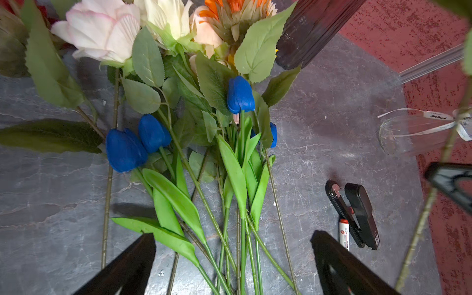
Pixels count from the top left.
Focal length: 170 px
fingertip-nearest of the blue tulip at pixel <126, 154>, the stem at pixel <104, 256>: the blue tulip
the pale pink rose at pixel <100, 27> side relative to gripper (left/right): left
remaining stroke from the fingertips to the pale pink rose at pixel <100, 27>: 4.9 in
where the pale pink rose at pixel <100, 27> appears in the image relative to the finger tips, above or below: above
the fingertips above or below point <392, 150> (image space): below
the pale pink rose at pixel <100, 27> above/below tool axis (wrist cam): up by 4.4 in
